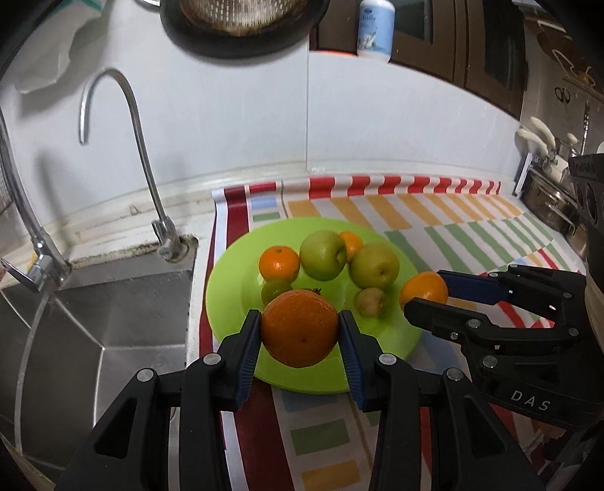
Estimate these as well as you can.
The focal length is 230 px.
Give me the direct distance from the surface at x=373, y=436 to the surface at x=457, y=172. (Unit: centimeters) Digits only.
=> 54.9
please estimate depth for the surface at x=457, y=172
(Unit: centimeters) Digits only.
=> 42.9
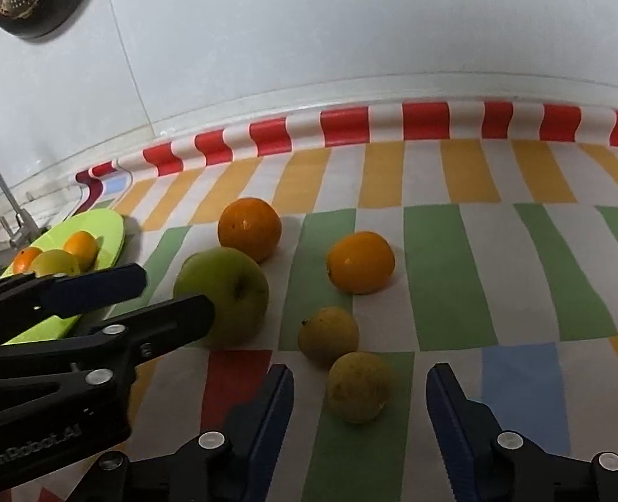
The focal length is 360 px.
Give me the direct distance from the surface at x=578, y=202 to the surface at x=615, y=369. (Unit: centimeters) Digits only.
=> 14.2
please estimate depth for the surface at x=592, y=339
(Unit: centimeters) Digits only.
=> 13.0
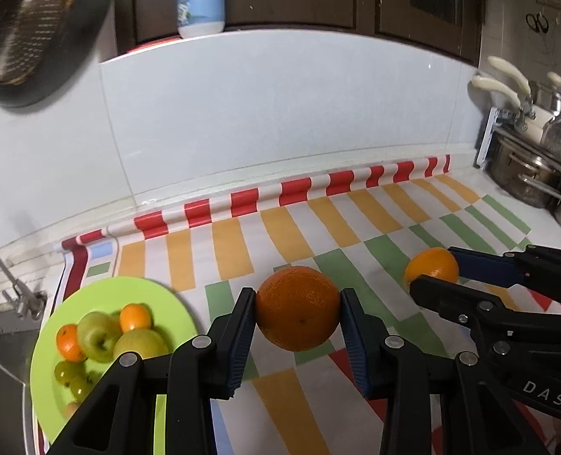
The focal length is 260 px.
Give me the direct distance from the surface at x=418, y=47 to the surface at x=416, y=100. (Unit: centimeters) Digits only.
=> 13.9
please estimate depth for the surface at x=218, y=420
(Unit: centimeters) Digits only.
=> 15.5
